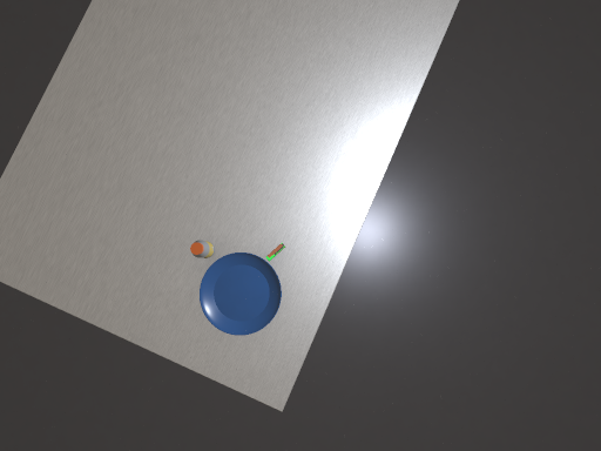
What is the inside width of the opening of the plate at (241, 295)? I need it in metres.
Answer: approx. 0.21 m
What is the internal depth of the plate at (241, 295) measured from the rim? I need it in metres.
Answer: approx. 0.02 m
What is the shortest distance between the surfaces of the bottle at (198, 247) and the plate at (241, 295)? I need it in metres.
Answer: approx. 0.02 m
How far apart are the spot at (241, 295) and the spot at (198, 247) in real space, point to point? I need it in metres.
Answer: approx. 0.18 m
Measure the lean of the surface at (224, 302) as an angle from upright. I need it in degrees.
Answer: approx. 90°
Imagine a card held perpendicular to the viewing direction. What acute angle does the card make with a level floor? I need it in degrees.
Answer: approx. 5°
